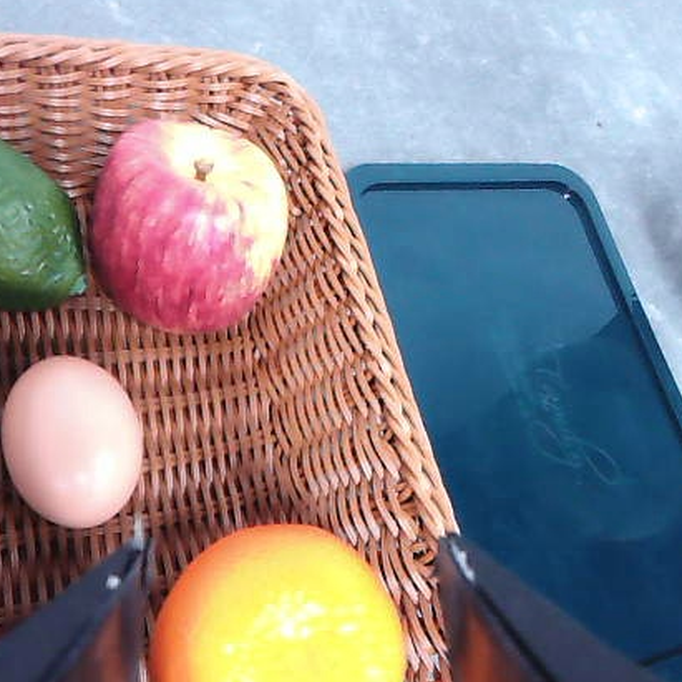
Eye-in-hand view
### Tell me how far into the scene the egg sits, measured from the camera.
23.8 centimetres

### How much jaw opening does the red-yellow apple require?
6.7 centimetres

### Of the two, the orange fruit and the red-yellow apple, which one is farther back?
the red-yellow apple

